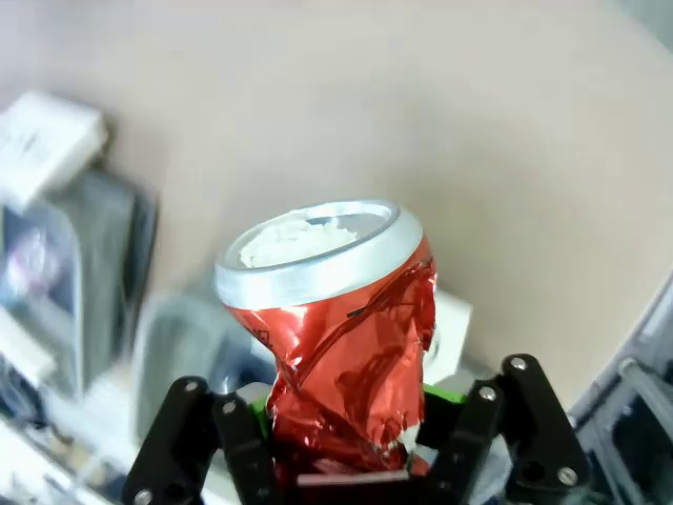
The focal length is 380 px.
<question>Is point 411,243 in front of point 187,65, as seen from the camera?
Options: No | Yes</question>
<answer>Yes</answer>
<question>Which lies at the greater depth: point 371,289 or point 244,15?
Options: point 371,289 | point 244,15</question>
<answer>point 244,15</answer>
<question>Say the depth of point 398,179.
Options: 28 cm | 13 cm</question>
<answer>28 cm</answer>
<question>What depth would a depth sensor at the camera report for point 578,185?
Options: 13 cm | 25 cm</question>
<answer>25 cm</answer>
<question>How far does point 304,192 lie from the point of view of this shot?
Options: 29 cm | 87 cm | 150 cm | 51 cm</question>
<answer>29 cm</answer>
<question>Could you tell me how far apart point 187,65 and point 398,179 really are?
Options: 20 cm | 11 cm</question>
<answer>20 cm</answer>
